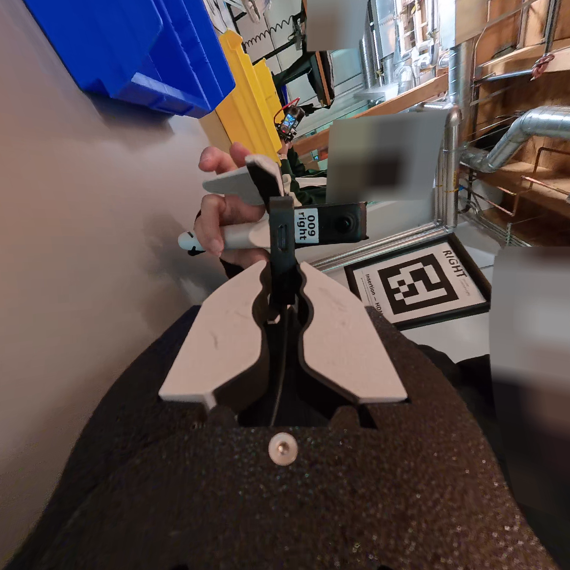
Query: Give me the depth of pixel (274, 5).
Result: 411.6 centimetres
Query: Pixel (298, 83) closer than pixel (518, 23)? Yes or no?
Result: no
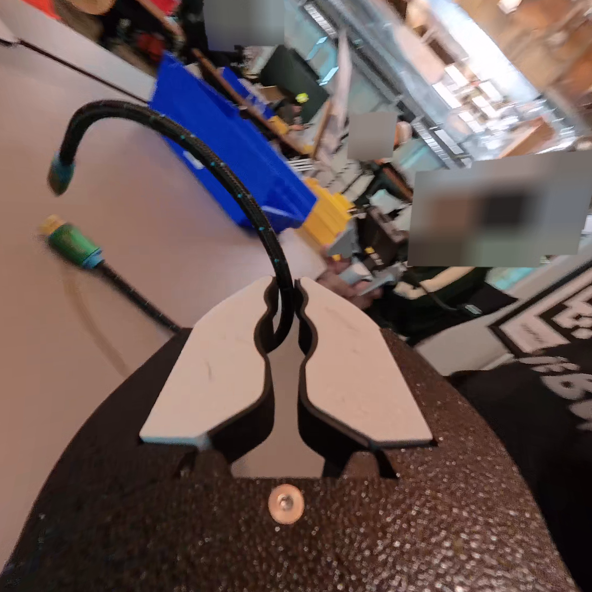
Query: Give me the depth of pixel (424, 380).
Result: 7.7 centimetres
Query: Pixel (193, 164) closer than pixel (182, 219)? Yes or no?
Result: no
